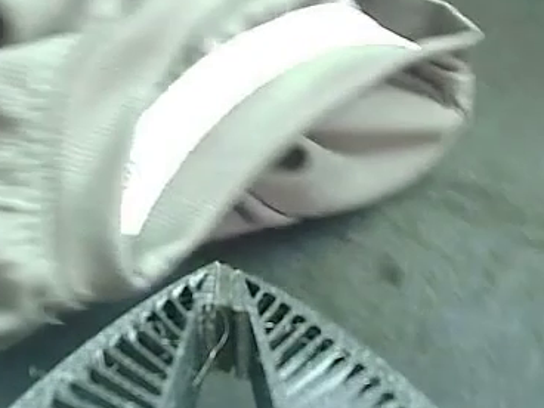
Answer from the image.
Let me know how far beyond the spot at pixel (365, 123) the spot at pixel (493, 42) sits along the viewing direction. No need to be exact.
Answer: 61 mm
